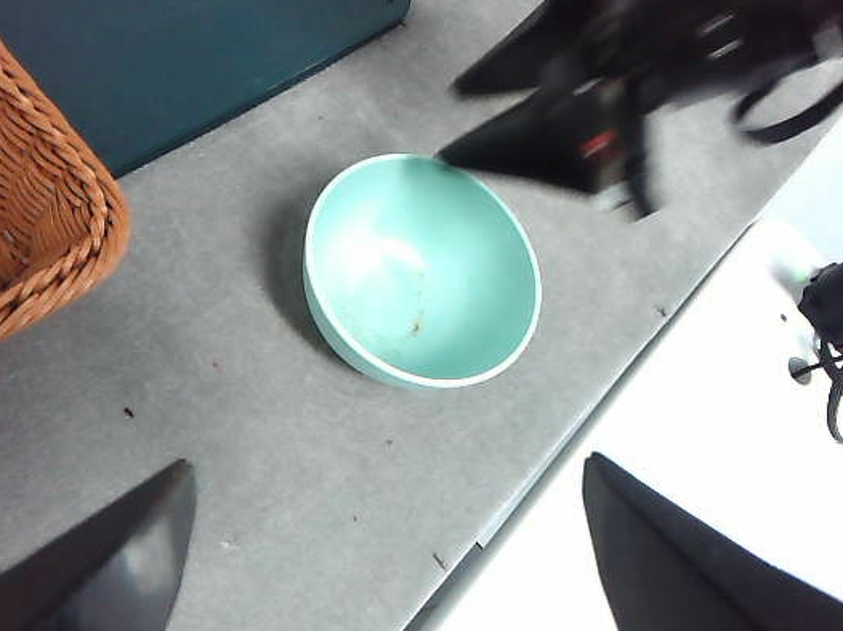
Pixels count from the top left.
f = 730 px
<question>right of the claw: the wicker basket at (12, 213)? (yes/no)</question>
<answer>no</answer>
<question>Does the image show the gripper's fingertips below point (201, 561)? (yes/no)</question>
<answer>no</answer>
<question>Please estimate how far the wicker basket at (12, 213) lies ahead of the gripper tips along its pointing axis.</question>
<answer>20.6 centimeters</answer>
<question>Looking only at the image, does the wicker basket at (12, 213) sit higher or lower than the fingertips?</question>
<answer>higher</answer>
